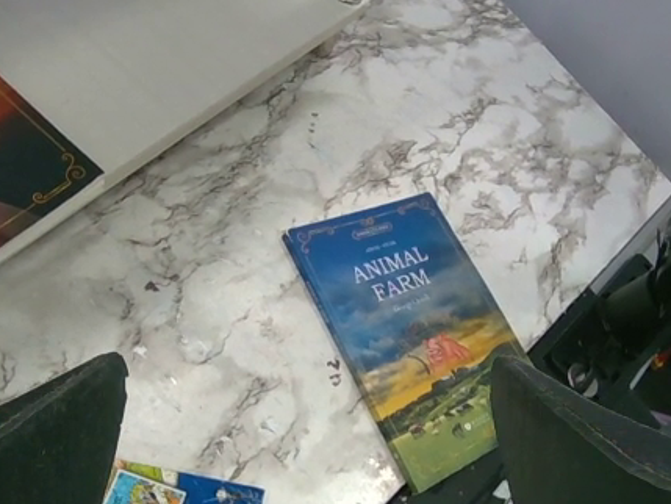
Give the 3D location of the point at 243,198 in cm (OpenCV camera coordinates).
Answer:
(-7.0, -4.1, 47.2)

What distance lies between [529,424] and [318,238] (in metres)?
0.357

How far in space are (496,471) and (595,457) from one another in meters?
0.385

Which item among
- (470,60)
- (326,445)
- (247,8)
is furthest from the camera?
(470,60)

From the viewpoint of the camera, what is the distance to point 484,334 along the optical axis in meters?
0.484

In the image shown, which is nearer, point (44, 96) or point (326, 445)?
point (44, 96)

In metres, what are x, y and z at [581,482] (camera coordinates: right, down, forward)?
(0.038, 0.036, 0.093)

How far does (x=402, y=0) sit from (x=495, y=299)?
0.364m

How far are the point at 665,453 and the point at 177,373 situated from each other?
0.337 metres

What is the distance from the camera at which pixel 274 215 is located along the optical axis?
1.562ft

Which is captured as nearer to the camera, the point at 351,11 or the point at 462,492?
the point at 462,492

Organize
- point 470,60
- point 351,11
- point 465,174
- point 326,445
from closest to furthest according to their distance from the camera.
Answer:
point 326,445 < point 351,11 < point 465,174 < point 470,60

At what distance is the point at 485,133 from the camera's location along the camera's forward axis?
2.069 feet

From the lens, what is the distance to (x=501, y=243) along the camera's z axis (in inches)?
22.06

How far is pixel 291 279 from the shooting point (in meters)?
0.453

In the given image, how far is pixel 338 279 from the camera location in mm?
458

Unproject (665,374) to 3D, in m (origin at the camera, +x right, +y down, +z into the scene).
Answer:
(0.310, 0.115, 0.566)

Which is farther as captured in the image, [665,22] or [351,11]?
[665,22]

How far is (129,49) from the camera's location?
414 mm

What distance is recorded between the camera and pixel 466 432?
0.436 meters

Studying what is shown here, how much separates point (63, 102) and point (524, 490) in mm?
351

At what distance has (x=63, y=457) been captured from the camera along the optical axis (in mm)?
112

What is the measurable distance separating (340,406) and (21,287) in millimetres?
218
